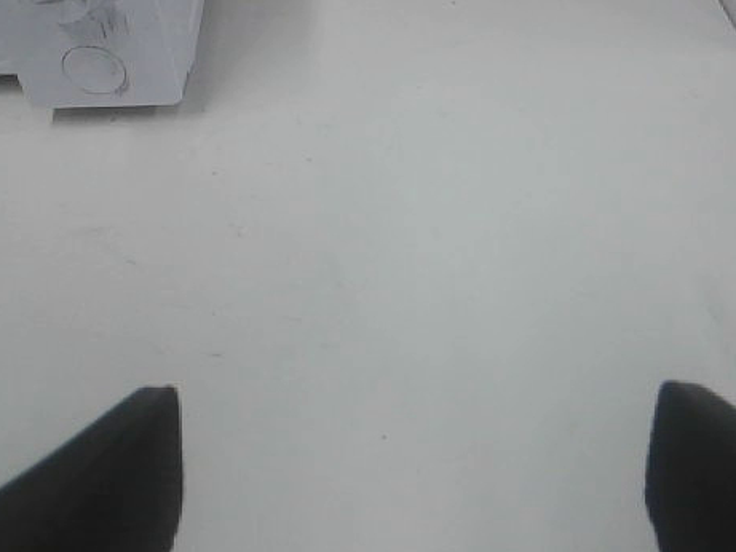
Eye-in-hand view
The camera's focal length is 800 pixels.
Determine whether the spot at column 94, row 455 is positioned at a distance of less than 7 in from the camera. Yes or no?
yes
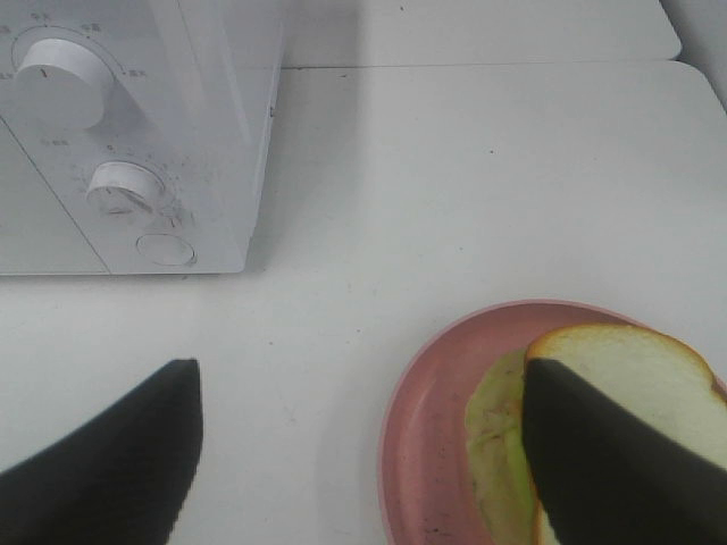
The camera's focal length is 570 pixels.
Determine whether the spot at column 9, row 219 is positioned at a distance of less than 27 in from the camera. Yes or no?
yes
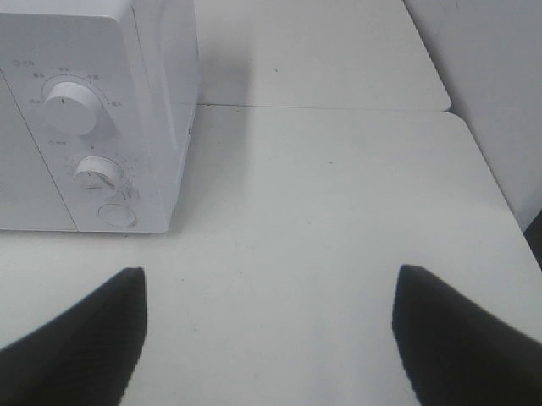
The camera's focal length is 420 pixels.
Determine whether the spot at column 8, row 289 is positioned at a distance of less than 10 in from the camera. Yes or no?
no
